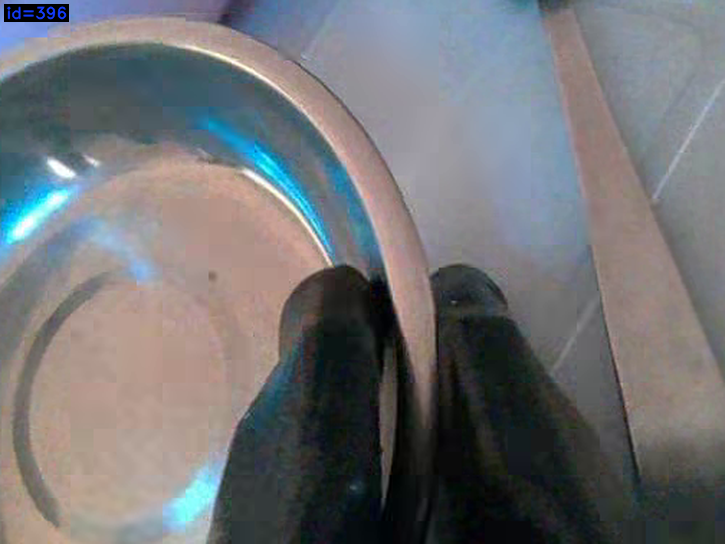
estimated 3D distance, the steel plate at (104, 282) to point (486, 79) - 107 mm
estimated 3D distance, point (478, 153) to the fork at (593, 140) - 28 mm
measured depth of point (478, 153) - 136 mm
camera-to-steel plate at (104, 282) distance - 140 mm
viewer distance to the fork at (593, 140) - 114 mm
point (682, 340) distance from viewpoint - 89 mm
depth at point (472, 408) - 64 mm
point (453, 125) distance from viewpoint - 144 mm
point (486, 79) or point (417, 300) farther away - point (486, 79)
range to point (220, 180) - 136 mm
